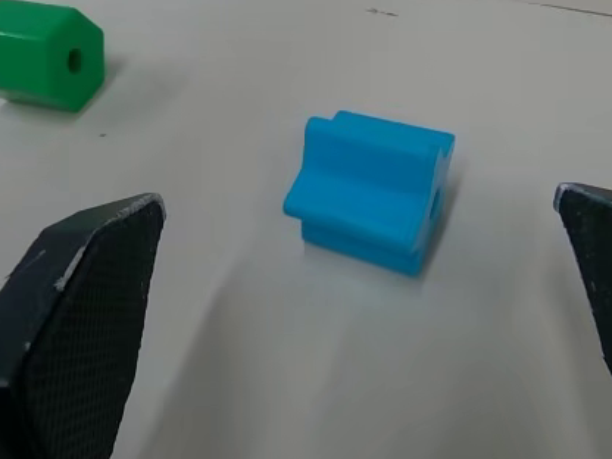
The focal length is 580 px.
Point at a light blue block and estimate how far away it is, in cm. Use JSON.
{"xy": [369, 190], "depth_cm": 12.5}
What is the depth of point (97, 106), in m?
0.182
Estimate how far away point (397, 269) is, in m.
0.130
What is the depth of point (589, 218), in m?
0.092
